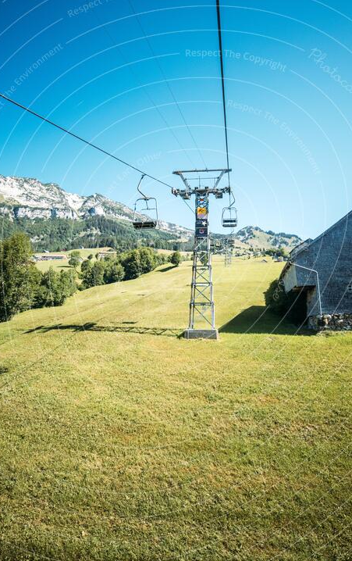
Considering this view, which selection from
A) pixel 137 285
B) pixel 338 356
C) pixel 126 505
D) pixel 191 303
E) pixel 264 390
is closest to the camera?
pixel 126 505

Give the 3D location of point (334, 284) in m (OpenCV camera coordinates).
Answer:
(12.92, 0.27, 21.01)

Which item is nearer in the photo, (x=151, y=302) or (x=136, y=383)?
(x=136, y=383)

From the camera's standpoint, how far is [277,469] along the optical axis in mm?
7264

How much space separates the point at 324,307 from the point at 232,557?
19.5m

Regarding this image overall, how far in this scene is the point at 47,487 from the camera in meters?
7.29

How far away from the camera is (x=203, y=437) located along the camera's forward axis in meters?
8.87

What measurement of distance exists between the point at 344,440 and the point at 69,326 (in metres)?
22.9

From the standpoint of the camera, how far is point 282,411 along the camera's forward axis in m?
9.95

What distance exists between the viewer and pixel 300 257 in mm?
22077

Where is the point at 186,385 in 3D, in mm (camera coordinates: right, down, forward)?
(548, 4882, 12598)

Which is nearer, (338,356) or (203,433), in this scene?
(203,433)

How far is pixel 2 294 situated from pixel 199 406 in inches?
1649

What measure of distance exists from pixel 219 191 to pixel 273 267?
49.1 m

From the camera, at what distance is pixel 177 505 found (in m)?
6.49

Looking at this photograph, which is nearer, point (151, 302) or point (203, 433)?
point (203, 433)

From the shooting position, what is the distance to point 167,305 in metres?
34.0

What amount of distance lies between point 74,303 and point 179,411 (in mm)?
39963

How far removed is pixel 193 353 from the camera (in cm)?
1674

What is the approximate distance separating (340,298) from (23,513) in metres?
22.3

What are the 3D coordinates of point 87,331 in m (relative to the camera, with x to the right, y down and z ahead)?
(-7.40, 4.29, 22.99)

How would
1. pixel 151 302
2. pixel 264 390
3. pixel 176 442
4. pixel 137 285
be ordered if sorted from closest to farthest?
1. pixel 176 442
2. pixel 264 390
3. pixel 151 302
4. pixel 137 285

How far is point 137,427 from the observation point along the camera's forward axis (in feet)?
31.8
